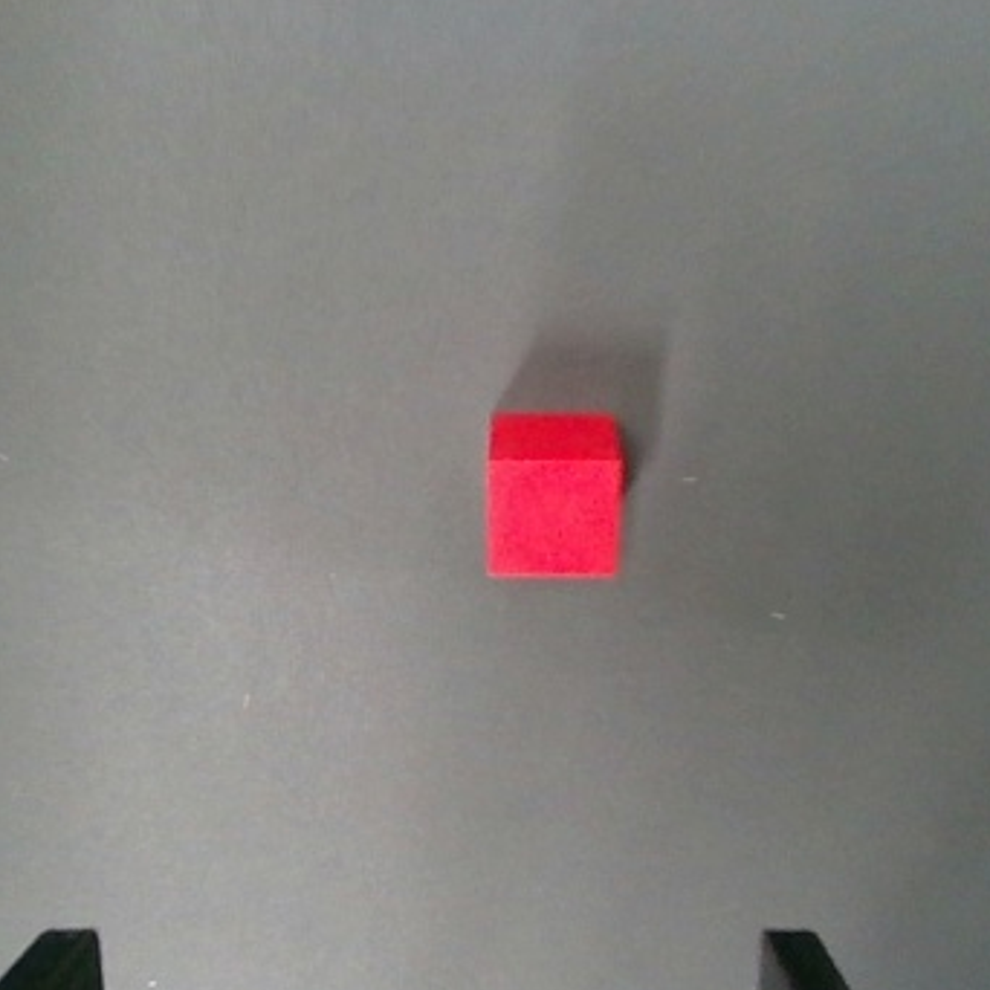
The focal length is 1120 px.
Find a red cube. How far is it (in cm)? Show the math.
Position in the image: (554, 464)
Endpoints: (487, 496), (620, 496)
Span in the image = 620 - 487 = 133 px
Actual span ~ 3.4 cm
Distance = focal length * actual span / span in the image = 1120 * 3.4 / 133 = 28.6 cm
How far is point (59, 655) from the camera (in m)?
0.370
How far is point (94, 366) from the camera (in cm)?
32.2
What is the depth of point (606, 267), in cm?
30.1
